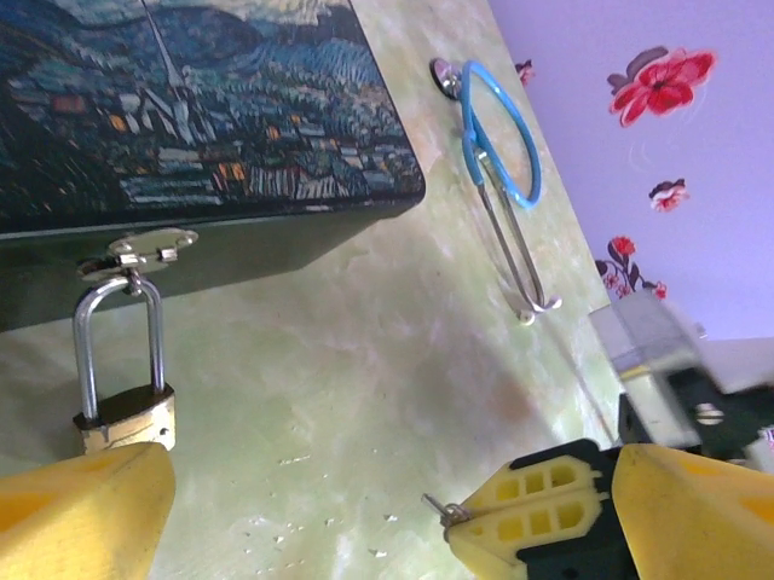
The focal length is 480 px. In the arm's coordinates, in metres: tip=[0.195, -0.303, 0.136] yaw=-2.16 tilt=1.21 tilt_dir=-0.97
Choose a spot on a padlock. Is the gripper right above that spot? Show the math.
Padlock: at (136, 416)
Spot straight below the gripper: (153, 491)
Gap right in the image ~ -0.020 m
Gap up in the image ~ 0.018 m
Image right, in the arm's axes = (cos(yaw), sin(yaw)) = (cos(-2.16), sin(-2.16)) = (-0.556, -0.831)
Image up, in the arm's axes = (-sin(yaw), cos(yaw)) = (0.831, -0.556)
Move = gap right * image right + gap up * image up = -0.020 * (-0.556, -0.831) + 0.018 * (0.831, -0.556) = (0.026, 0.007) m
New position = tip + move = (0.195, -0.303) + (0.026, 0.007) = (0.221, -0.296) m
Length of the move = sqrt(0.026**2 + 0.007**2) = 0.027 m
Lined up (within 0.02 m)? 0.027 >= 0.02, so no
